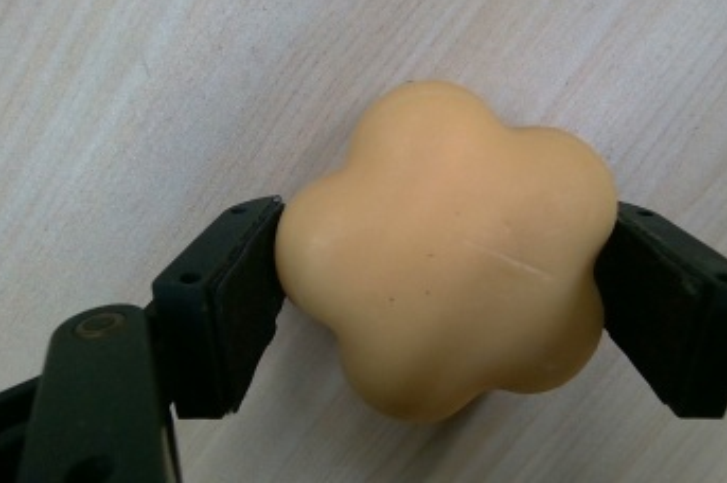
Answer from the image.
In this image, is the soap narrower than 4 in? (yes/no)
=> Yes.
